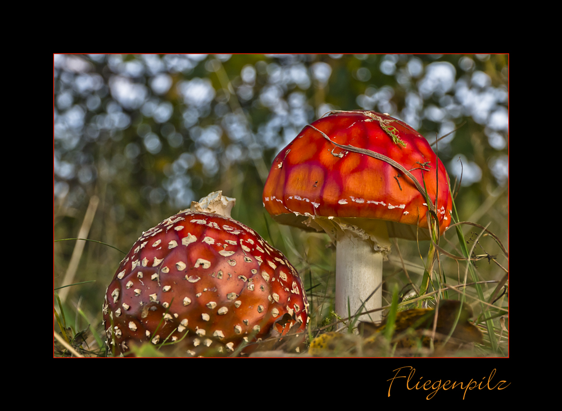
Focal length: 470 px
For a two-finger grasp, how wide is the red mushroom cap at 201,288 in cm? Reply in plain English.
Looks like 8.9cm.
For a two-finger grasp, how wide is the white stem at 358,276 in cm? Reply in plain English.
Looks like 2.7cm.
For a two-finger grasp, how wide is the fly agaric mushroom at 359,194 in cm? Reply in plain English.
Looks like 9.3cm.
